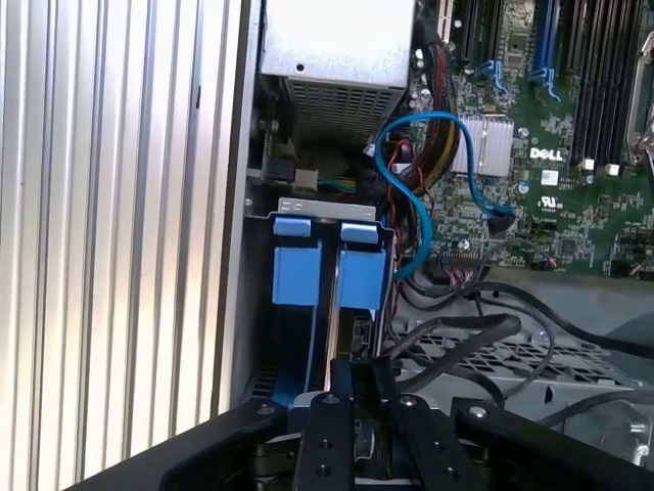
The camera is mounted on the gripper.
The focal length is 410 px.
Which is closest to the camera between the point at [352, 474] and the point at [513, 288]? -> point at [352, 474]
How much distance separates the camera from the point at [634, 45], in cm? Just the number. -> 31.2
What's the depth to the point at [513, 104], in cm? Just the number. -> 31.4
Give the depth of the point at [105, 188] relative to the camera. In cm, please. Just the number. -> 32.7
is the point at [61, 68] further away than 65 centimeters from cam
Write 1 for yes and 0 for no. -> 0
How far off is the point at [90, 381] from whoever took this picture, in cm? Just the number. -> 33.5
